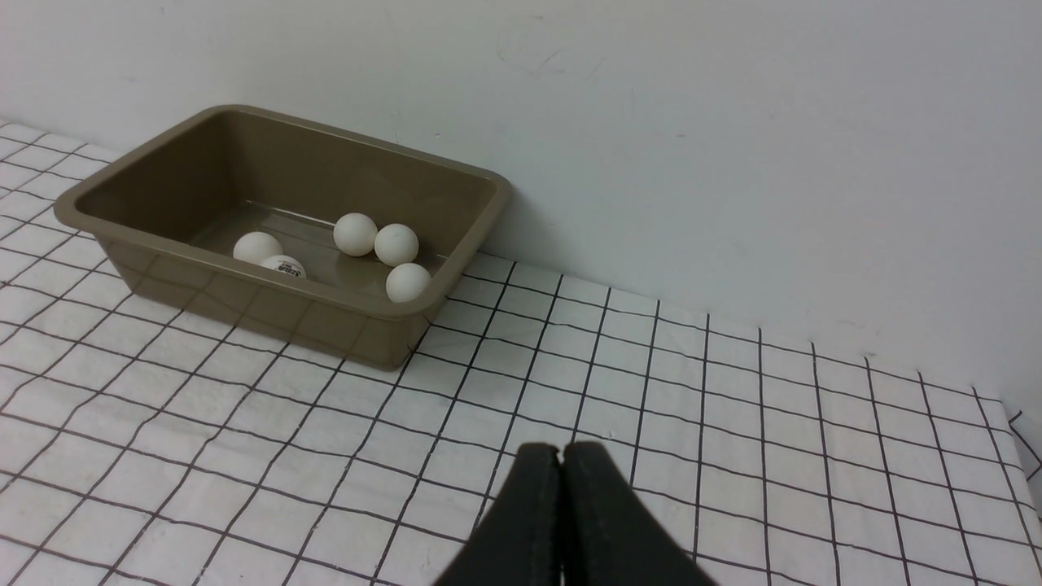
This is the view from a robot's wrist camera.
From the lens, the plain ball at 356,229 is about 68.4 cm away.
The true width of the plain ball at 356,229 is 3.7 cm.
